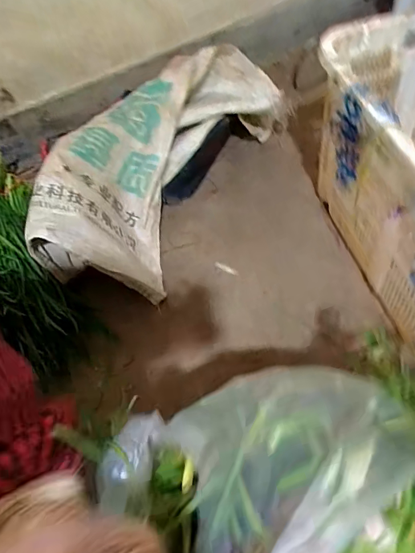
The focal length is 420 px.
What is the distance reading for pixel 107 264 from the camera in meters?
0.804

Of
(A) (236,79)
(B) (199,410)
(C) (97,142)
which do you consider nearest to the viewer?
(B) (199,410)

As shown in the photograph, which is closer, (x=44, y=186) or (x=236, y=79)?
(x=44, y=186)

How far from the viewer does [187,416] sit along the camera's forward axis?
1.276 ft

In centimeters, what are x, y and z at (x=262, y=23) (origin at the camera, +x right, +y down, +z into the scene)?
(14.9, -68.7, 113.8)

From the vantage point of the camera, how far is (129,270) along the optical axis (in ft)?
2.744

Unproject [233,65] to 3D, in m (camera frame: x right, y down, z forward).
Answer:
(0.057, -0.467, 0.929)

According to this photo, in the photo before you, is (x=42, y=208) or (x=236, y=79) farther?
(x=236, y=79)

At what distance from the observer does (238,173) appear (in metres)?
1.024

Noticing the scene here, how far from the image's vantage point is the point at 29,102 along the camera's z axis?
1.005 meters

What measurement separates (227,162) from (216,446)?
2.742 ft

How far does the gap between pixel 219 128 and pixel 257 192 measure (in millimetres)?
163

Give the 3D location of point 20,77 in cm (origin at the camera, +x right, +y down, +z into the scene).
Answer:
(-41.4, -44.0, 92.7)

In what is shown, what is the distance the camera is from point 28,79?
3.070 ft

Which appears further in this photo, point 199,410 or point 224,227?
point 224,227

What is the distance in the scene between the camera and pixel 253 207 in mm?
939

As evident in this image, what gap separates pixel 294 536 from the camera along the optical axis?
25.5cm

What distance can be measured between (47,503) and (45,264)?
62.0 centimetres

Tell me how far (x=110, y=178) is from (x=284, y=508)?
0.761 m

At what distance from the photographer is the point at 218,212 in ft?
3.147

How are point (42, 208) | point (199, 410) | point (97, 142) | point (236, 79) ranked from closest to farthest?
point (199, 410)
point (42, 208)
point (97, 142)
point (236, 79)

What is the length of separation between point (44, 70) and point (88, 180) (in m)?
0.288

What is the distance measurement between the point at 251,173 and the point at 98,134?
360mm
